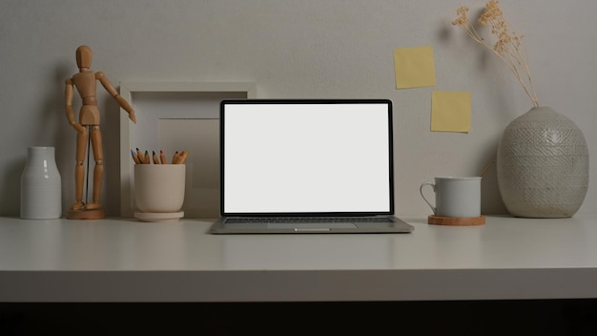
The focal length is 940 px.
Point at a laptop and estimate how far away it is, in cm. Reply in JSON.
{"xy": [307, 166], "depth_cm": 168.5}
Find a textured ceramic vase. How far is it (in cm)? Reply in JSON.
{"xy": [543, 165], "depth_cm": 173.1}
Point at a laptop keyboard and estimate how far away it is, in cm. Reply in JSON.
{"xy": [308, 219], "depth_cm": 166.6}
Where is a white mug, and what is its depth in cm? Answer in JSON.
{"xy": [455, 197], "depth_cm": 165.2}
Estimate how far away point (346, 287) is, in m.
1.229
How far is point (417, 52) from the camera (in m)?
1.837
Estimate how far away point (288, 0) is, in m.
1.834
